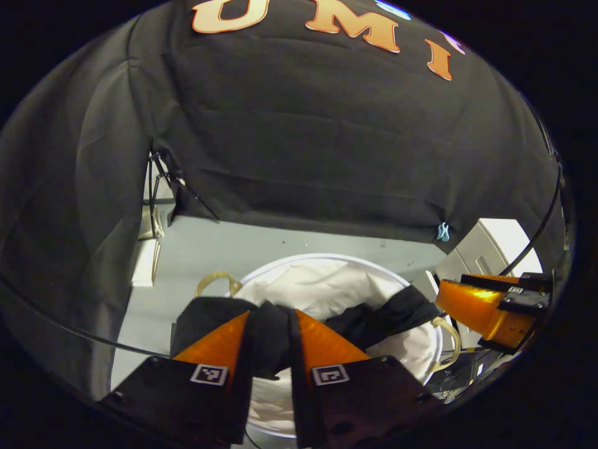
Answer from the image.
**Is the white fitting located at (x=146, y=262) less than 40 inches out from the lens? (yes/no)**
yes

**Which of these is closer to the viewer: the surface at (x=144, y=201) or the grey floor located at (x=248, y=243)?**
the surface at (x=144, y=201)

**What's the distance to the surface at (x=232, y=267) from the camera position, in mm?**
roughly 856 millimeters

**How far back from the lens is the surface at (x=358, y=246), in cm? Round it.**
roughly 111 centimeters

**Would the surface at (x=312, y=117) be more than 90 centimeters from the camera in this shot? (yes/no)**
no

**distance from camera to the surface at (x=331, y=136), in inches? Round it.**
roughly 27 inches

